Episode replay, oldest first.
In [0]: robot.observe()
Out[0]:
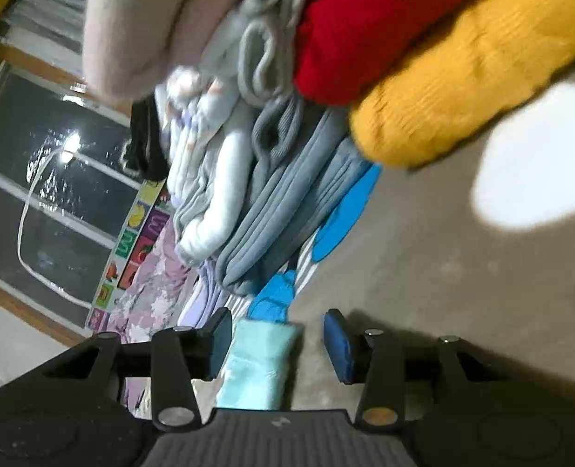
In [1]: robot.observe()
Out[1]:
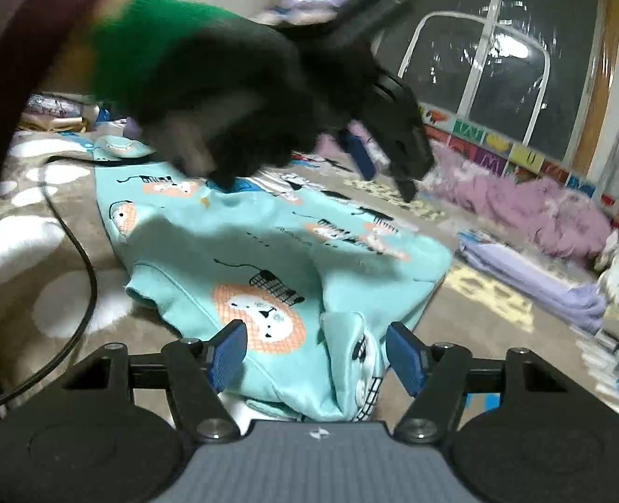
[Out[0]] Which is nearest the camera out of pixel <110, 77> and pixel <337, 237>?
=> pixel <110, 77>
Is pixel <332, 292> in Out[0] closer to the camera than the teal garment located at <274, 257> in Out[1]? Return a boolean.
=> true
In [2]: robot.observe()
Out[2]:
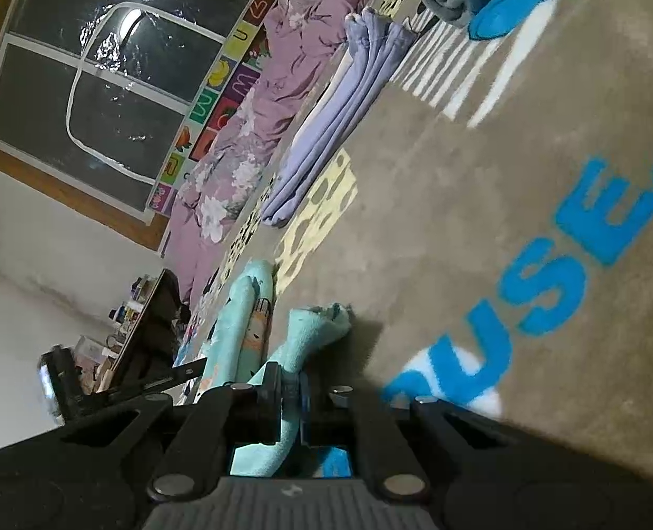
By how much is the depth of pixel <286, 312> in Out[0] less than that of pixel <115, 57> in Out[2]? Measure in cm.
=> 122.9 cm
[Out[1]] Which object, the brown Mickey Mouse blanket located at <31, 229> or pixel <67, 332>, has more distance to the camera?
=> the brown Mickey Mouse blanket located at <31, 229>
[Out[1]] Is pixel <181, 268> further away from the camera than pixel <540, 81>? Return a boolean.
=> false
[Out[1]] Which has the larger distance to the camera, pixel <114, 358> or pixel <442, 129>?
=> pixel <442, 129>
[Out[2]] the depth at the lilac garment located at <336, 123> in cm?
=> about 39.1 cm
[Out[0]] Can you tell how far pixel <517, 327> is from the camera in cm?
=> about 7.8 cm
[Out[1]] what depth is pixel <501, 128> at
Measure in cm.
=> about 154.0 cm
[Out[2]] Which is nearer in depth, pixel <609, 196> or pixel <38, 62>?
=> pixel <609, 196>
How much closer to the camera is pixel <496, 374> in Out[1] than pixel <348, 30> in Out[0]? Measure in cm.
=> 4.4 cm
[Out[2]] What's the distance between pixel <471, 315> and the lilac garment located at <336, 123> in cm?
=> about 32.2 cm
